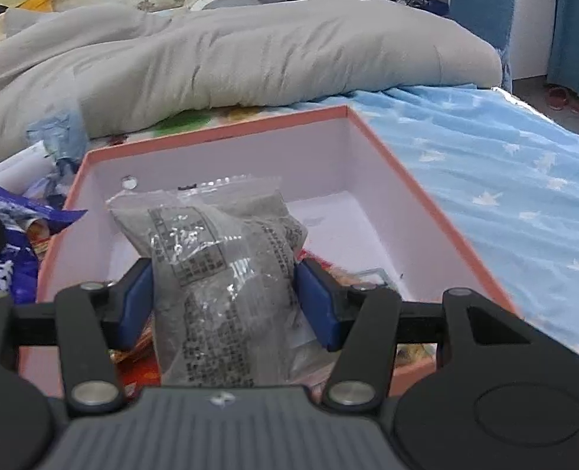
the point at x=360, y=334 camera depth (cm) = 8
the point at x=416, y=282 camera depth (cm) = 39
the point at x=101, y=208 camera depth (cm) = 47
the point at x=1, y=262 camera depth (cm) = 17
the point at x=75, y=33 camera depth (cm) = 80
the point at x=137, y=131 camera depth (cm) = 74
